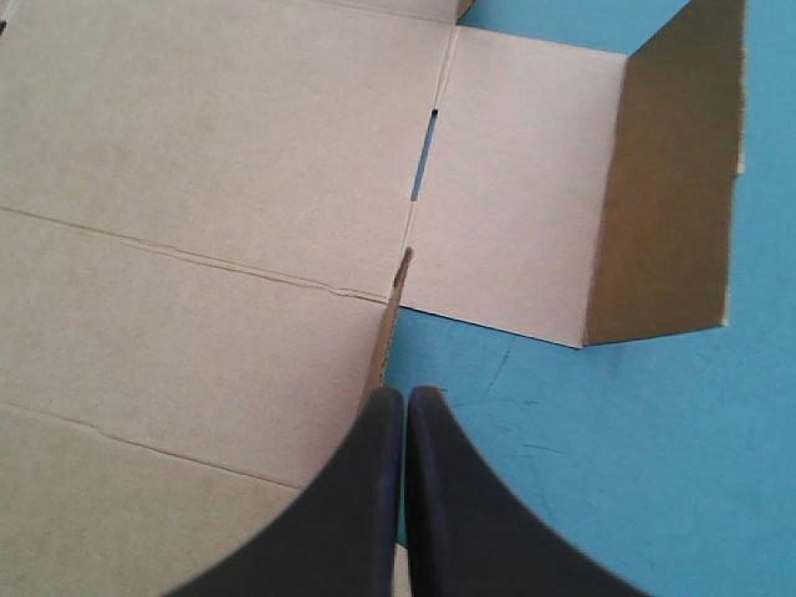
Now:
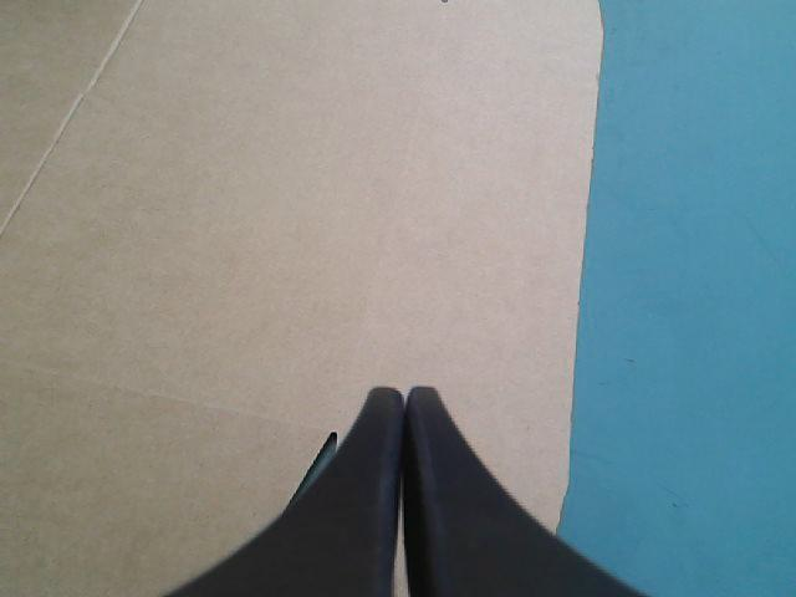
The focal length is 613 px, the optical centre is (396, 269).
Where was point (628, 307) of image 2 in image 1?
out of view
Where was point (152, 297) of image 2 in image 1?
out of view
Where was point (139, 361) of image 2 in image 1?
out of view
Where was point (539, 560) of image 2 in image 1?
on the gripper
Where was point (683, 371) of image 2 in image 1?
out of view
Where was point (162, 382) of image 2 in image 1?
out of view
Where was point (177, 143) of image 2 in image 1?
[254, 481]
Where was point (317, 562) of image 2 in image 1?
on the gripper
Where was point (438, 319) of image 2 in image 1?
out of view
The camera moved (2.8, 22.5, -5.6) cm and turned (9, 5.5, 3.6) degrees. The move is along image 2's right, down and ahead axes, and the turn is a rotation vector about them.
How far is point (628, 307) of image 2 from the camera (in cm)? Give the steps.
Same point in image 1: out of view, so can't triangulate
Estimated depth ≈ 30.5 cm
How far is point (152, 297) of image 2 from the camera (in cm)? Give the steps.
Same point in image 1: out of view, so can't triangulate
Estimated depth ≈ 29.5 cm
